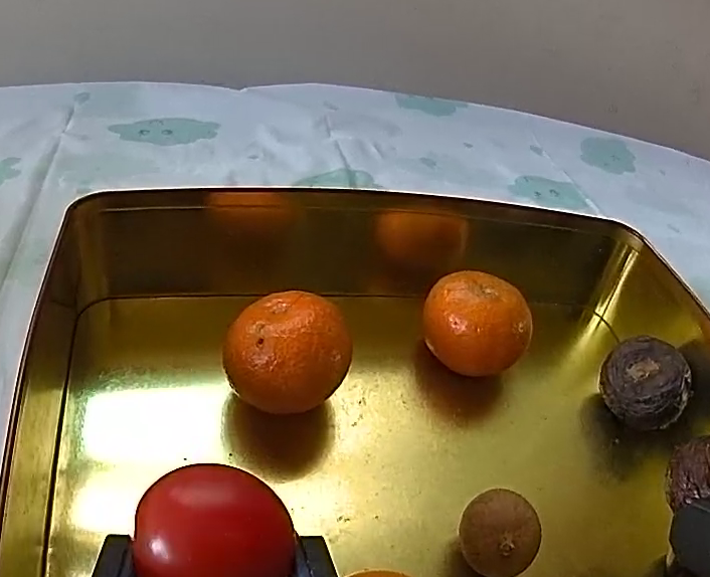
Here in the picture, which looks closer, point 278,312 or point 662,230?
point 278,312

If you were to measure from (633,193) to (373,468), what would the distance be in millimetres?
348

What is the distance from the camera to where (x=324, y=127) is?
0.402 m

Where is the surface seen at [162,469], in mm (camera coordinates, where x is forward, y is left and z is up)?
(174, 57, -54)

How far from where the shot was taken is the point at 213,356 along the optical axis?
217 millimetres

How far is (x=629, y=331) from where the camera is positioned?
10.48 inches

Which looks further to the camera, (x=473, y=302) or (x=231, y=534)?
(x=473, y=302)

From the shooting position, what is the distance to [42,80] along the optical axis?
51.6cm

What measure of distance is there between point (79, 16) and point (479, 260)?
1.457ft

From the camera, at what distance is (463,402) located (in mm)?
224

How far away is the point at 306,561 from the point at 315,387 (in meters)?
0.088

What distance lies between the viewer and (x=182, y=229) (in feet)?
0.737

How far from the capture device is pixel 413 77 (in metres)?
0.592

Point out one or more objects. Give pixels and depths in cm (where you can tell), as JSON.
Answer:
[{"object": "red tomato", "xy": [214, 538], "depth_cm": 9.9}, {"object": "gold tray", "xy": [48, 415]}]

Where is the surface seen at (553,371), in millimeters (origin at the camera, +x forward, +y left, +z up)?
(250, -84, -32)

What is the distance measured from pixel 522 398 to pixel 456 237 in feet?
0.232

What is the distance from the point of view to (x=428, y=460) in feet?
0.651

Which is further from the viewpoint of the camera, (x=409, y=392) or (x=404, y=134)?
(x=404, y=134)
